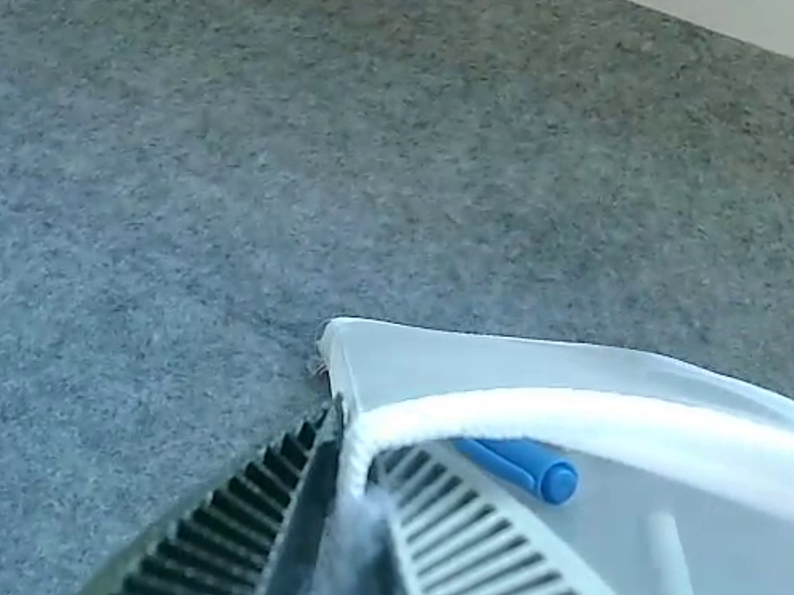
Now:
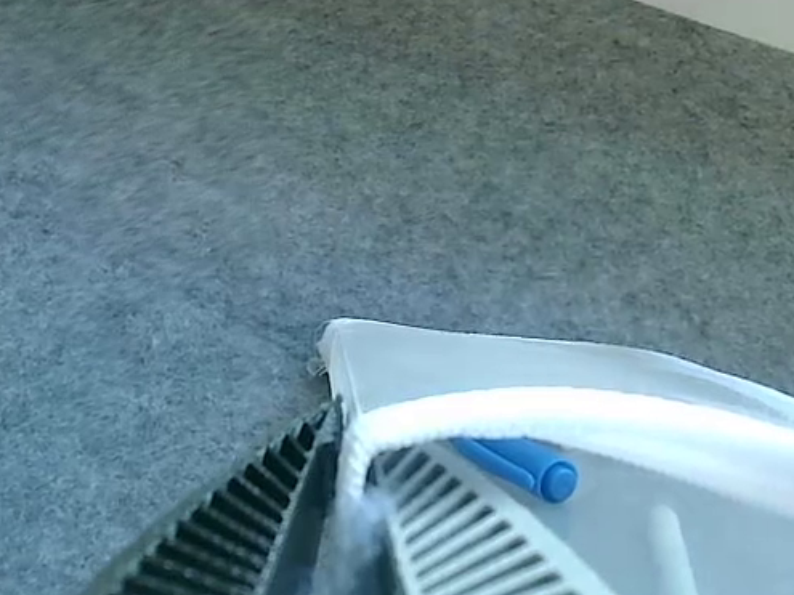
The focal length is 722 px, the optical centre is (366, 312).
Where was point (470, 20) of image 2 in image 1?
[475, 21]
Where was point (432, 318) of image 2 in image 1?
[433, 318]
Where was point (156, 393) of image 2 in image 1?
[155, 389]
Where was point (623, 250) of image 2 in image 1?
[623, 254]
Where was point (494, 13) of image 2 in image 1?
[499, 15]
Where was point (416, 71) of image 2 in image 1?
[420, 71]
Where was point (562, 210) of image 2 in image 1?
[563, 213]
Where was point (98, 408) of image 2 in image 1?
[98, 402]
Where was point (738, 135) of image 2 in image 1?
[740, 141]
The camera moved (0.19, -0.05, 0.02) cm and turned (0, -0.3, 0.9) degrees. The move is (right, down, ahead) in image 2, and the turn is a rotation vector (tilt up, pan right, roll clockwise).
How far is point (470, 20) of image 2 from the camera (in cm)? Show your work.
Same point in image 1: (475, 21)
Lens distortion: small
Corrected for the turn = (475, 21) rotated by (0, 0.3, -0.9) degrees = (474, 19)
Parallax in x = 474 - 470 = 4 px, too small to triangulate
Depth by eye ≈ 40.2 cm
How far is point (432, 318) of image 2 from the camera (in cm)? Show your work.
Same point in image 1: (433, 318)
Lens distortion: small
Corrected for the turn = (433, 318) rotated by (0, 0.3, -0.9) degrees = (437, 317)
Parallax in x = 437 - 432 = 5 px, too small to triangulate
Depth by eye ≈ 30.4 cm
